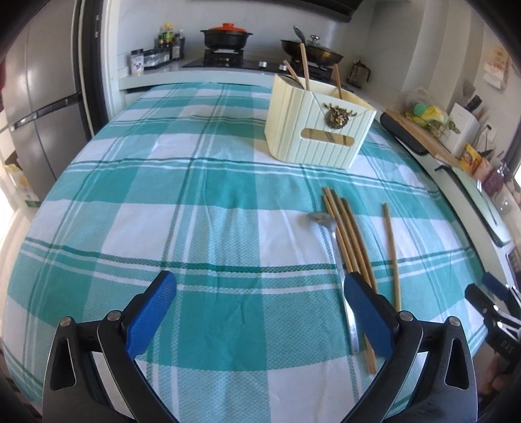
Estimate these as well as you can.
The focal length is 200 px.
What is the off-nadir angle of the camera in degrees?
42

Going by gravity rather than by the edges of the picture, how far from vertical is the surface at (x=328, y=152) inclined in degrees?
1

